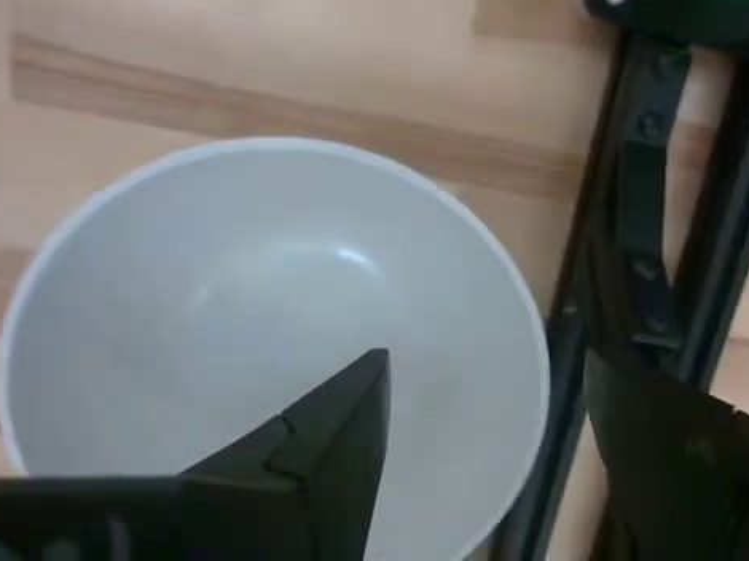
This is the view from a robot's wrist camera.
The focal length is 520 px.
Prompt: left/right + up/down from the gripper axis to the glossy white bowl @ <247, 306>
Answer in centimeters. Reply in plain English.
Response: To line the gripper up with the glossy white bowl @ <247, 306> in its own frame, it should move 8.2 cm left and 2.4 cm down.

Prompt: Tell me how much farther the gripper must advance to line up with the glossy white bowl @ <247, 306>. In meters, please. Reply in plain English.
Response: The gripper's remaining advance to be level with the glossy white bowl @ <247, 306> is 0.084 m.

